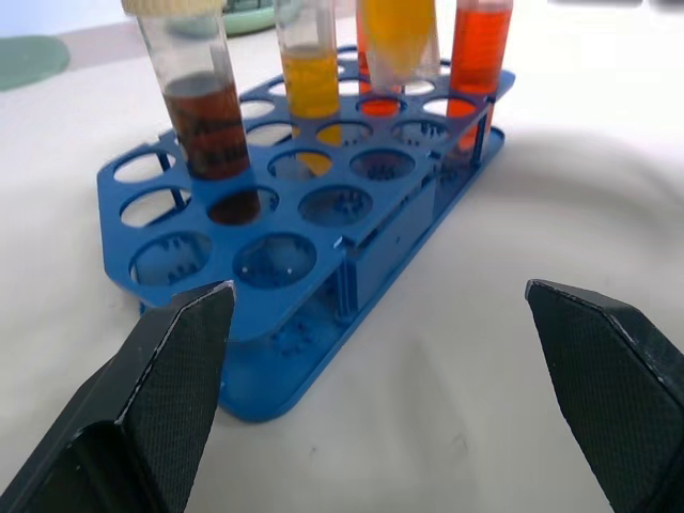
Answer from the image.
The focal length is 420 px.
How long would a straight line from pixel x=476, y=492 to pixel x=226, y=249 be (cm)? 11 centimetres
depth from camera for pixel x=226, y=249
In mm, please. Roughly 145 millimetres from the viewpoint.
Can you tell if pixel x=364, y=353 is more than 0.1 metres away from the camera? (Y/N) Y
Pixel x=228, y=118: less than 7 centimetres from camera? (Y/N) N
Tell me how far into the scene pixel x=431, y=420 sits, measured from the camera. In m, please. Estimated at 0.14 metres.
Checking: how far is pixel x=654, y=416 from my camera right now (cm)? It's 6 centimetres away.
